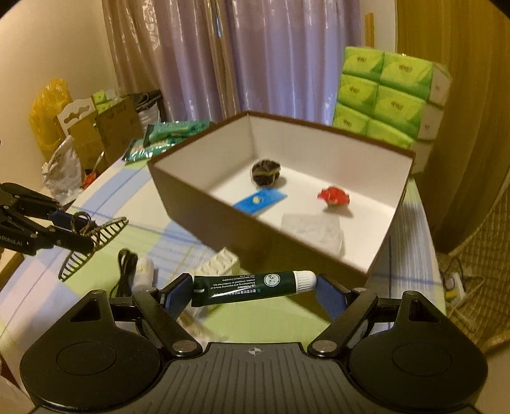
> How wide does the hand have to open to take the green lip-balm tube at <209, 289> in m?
0.014m
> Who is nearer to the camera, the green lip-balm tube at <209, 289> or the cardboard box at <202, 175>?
the green lip-balm tube
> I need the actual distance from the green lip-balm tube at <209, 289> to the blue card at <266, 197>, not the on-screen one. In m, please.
0.294m
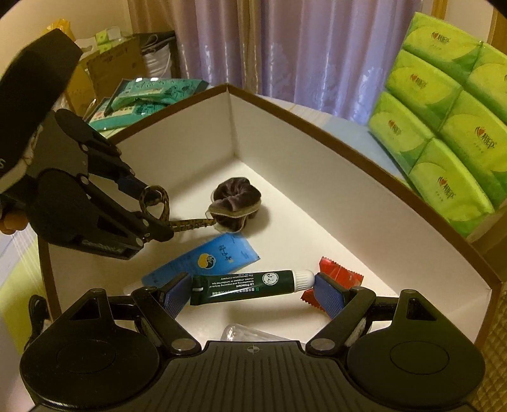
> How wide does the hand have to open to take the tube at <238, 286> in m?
0.014m
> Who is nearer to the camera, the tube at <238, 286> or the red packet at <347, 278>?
the tube
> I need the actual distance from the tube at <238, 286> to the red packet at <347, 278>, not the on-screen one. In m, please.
0.125m
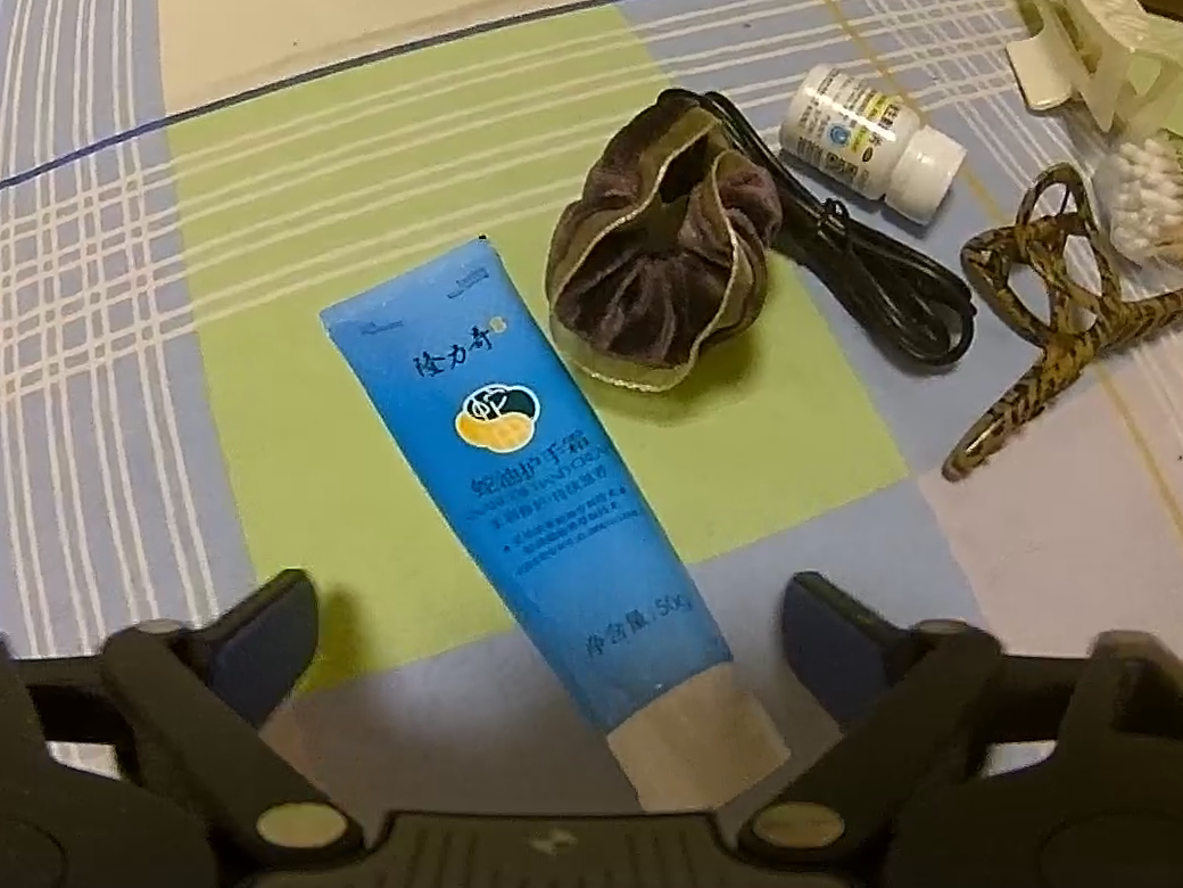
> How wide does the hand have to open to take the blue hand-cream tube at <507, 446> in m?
0.033m
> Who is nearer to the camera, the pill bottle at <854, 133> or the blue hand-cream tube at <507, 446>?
the blue hand-cream tube
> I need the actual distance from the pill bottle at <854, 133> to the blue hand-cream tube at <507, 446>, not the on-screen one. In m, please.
0.117m
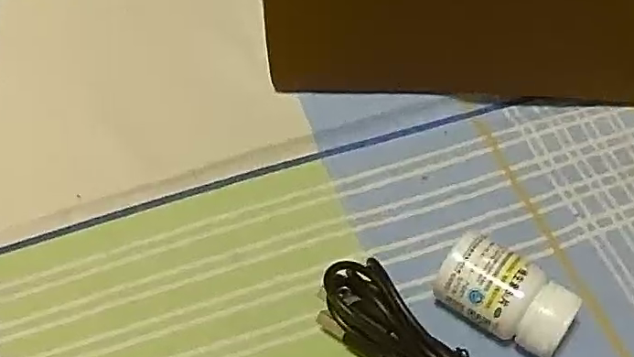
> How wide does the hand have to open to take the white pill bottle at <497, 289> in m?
0.026m
